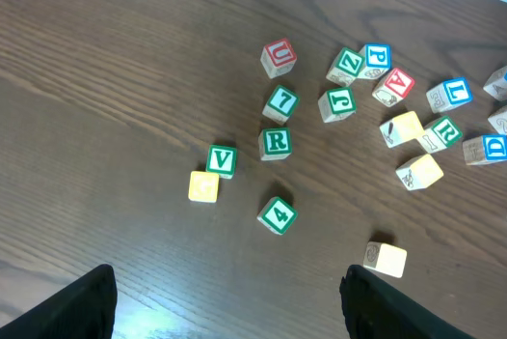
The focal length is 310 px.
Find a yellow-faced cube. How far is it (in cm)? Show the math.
Location: (203, 180)
Edge pixels: (202, 201), (205, 172)
Size in the image = √((205 − 202)² + (201 − 172)²) = 29 px
Actual size ≈ 3.1 cm
Distance = focal length × actual size ÷ size in the image = 310 × 3.1 ÷ 29 = 33.1 cm
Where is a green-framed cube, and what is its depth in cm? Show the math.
Location: (223, 154)
Edge pixels: (207, 159), (236, 164)
Size in the image = √((236 − 207)² + (164 − 159)²) = 29 px
Actual size ≈ 3.1 cm
Distance = focal length × actual size ÷ size in the image = 310 × 3.1 ÷ 29 = 33.1 cm
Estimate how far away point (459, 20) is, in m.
0.420
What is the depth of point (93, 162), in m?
0.364
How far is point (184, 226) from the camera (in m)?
0.358
